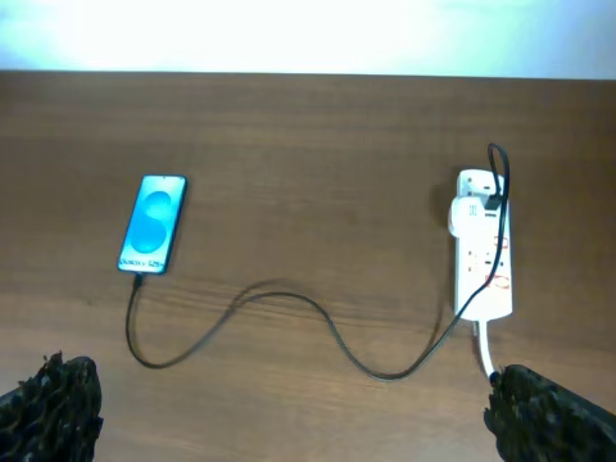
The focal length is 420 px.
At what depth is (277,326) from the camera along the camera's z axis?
1.821 feet

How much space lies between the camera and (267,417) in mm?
513

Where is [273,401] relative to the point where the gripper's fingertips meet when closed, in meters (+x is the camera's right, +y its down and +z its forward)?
(-0.041, 0.178, 0.424)

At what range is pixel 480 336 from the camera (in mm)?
512

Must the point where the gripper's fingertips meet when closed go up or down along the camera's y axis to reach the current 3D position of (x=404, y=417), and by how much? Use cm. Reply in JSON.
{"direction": "down", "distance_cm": 18.9}

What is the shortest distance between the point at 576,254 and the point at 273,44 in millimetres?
546

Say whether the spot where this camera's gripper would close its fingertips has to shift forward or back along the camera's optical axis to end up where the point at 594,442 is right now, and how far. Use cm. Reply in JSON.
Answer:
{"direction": "back", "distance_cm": 2.9}

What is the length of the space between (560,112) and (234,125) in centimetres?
51.9

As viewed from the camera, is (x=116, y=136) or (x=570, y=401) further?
(x=116, y=136)

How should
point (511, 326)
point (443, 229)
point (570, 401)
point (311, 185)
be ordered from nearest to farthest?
point (570, 401) < point (511, 326) < point (443, 229) < point (311, 185)

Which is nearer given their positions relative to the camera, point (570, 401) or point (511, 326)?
point (570, 401)

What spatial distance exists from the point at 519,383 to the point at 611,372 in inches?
21.18

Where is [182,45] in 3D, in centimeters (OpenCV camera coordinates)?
(-21.1, -31.3, 69.4)

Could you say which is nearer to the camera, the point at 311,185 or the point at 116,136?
the point at 311,185

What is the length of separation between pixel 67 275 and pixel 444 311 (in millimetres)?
542

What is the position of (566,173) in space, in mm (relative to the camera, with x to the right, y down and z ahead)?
(376, -83, 606)

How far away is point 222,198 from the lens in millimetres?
640

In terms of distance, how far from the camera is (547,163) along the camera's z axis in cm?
61.6

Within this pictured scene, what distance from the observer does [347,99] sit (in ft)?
2.279

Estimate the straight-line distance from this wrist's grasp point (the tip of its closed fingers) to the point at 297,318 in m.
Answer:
0.470

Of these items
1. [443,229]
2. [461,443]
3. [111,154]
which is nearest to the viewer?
[461,443]

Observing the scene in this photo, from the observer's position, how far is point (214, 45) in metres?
0.689

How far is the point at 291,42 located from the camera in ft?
2.186

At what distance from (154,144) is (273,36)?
0.264 metres

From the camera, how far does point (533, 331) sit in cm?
52.5

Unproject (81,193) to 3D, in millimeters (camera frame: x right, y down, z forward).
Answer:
(-368, -62, 667)

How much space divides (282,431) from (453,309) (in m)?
0.264
